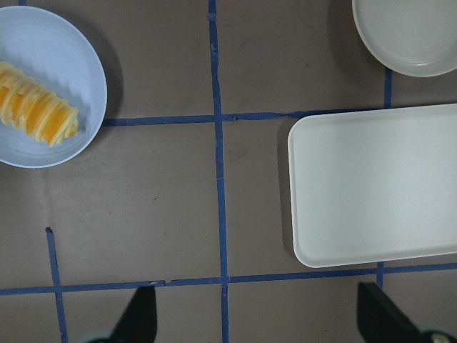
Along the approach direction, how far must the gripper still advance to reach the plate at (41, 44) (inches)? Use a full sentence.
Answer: The along-axis distance from the fingertips to the plate at (41, 44) works out to 11.4 inches.
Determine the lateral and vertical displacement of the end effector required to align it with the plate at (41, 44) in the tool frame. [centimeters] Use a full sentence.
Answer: The alignment correction needed for the plate at (41, 44) in gripper coordinates is 25.9 centimeters left and 19.8 centimeters up.
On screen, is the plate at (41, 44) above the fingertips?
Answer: Yes.
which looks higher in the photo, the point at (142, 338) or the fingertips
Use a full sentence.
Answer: The fingertips are higher in the photo.
